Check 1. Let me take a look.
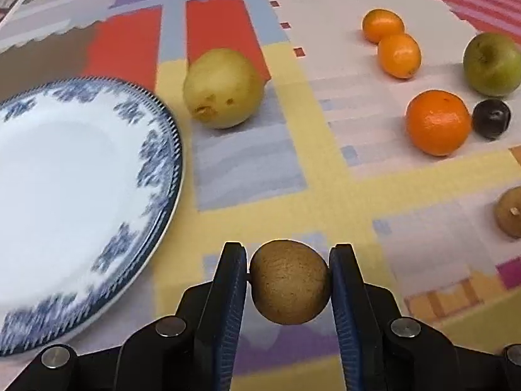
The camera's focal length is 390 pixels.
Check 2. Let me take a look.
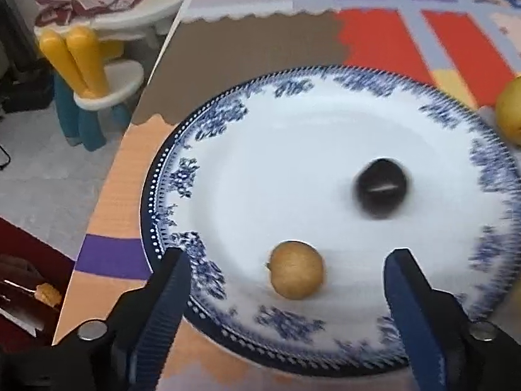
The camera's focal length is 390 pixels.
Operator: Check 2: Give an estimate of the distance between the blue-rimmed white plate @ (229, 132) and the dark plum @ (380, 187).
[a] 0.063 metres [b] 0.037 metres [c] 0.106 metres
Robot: c
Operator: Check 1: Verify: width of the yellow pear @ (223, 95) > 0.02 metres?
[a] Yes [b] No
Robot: a
